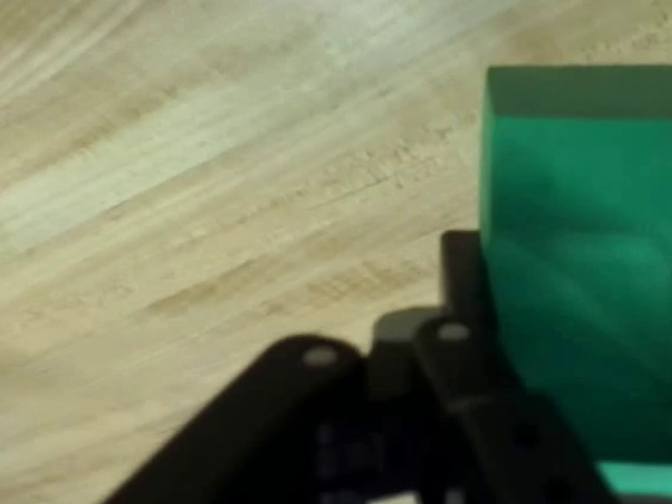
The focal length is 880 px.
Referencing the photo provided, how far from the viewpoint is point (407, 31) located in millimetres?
233

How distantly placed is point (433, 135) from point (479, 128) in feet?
0.048

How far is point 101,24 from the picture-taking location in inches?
9.00

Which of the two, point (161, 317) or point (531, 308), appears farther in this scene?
point (161, 317)

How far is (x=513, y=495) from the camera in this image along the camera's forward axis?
0.284 feet

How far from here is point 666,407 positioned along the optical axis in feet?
0.471

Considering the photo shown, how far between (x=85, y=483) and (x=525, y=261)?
409 mm

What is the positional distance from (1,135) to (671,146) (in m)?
0.199

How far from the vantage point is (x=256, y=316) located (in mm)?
355

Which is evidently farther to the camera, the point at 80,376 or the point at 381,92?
the point at 80,376

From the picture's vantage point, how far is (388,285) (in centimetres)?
33.9

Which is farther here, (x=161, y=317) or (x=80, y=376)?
(x=80, y=376)

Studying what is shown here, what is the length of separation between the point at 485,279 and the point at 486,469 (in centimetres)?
5.8

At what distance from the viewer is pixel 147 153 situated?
270mm

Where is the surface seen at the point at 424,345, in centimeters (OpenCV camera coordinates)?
(1.3, 1.3, 12.3)

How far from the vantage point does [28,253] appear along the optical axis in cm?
31.1

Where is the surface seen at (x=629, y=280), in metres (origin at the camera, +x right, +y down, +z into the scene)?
(0.047, 0.005, 0.138)
